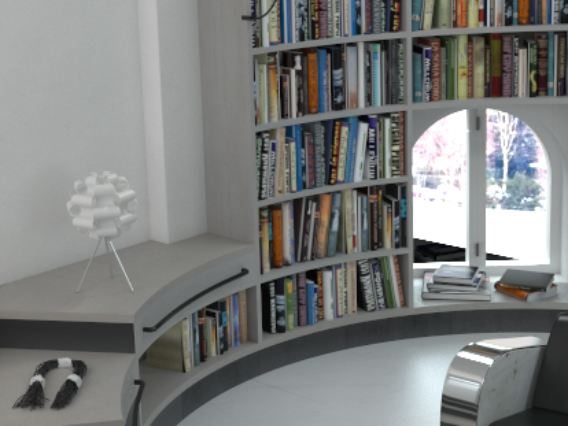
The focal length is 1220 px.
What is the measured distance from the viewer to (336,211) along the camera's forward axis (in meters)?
6.39

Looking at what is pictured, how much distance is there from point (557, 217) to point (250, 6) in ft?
7.86

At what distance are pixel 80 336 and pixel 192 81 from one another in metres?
1.54

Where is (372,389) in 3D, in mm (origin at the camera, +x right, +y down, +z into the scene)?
(424, 858, 6042)

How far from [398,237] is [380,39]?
1.07 meters

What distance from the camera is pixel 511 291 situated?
6.80 meters

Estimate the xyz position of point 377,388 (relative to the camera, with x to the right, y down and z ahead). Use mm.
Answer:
(452, 853, 6057)

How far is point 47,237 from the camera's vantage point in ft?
18.6

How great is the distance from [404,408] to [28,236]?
1.93m

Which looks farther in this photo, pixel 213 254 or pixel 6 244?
pixel 213 254

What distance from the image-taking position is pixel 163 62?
587cm

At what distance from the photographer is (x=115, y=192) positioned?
17.3 ft

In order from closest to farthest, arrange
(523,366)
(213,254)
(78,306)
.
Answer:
(523,366) < (78,306) < (213,254)

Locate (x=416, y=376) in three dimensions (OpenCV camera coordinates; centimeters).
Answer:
(65, 81, 620)

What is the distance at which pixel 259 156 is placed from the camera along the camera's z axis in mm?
5992

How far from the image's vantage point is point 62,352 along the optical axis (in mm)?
5147

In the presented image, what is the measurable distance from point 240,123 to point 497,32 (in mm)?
1454

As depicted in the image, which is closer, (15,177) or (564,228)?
(15,177)

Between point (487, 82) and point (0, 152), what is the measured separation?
2.63m

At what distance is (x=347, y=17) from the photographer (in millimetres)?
6150

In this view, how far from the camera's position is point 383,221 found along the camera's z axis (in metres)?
6.56

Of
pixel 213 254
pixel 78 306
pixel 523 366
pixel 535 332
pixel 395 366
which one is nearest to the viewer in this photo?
pixel 523 366

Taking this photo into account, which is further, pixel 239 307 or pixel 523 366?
pixel 239 307
